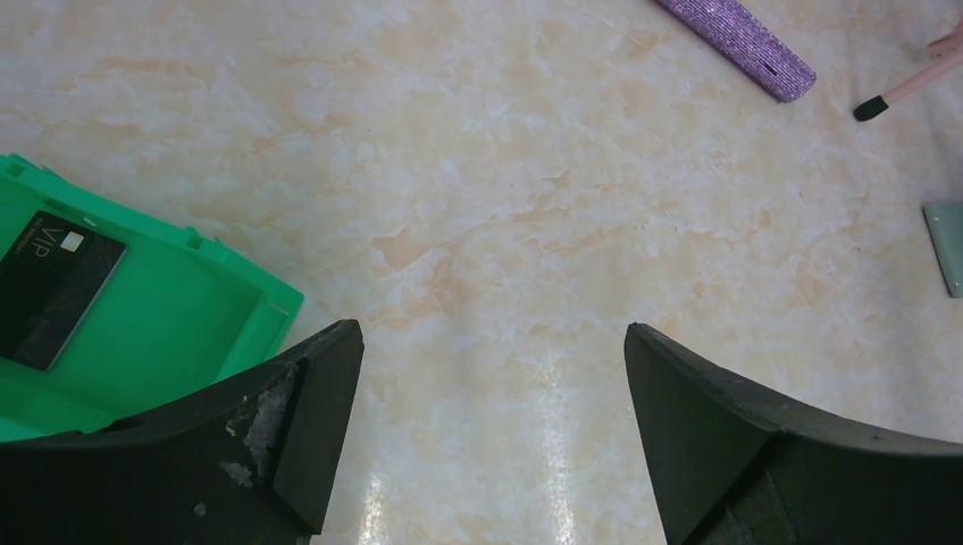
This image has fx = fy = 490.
The bright green tray at <192, 312>, left or right of the fingertips, and how much?

Left by 19.4 centimetres.

distance left right from fingers to the dark credit card at <58, 263>?

Left by 26.5 centimetres.

What is the depth gap between the gripper fingertips and the bright green tray at <192, 312>, along the approach direction only?

10.3 centimetres.

how far ahead along the gripper direction is the dark credit card at <58, 263>

11.4 centimetres.

